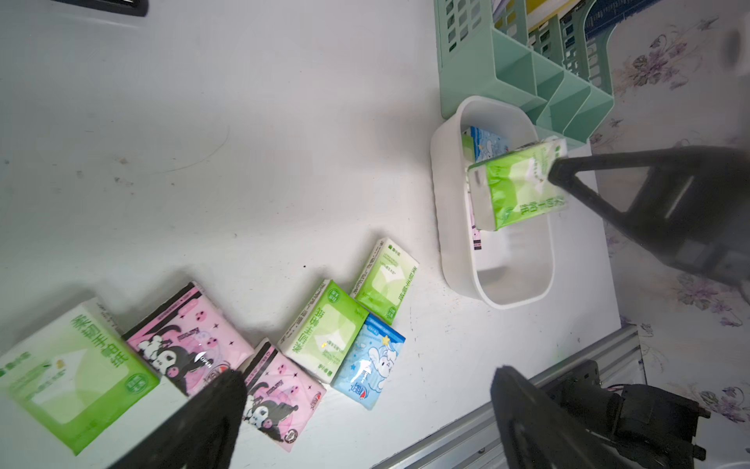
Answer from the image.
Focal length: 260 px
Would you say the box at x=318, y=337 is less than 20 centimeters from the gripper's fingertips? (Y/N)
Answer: Y
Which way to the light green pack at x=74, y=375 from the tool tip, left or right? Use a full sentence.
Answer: The side of the gripper that the light green pack at x=74, y=375 is on is the left.
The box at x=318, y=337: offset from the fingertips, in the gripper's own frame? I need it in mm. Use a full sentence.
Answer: The hand-frame displacement from the fingertips to the box at x=318, y=337 is 47 millimeters left, 102 millimeters down and 112 millimeters forward.
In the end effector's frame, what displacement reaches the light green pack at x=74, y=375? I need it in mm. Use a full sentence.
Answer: In the gripper's frame, the offset from the fingertips to the light green pack at x=74, y=375 is 190 millimeters left, 65 millimeters down and 49 millimeters forward.
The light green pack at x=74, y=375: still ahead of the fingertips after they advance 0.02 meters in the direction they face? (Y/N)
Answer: Y
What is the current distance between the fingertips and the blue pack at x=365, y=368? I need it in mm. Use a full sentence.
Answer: The Euclidean distance from the gripper fingertips to the blue pack at x=365, y=368 is 181 millimeters.
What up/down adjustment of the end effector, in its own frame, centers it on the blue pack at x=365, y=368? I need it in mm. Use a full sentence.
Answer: The up/down move of the end effector in its own frame that lines it up with the blue pack at x=365, y=368 is 142 millimeters down.
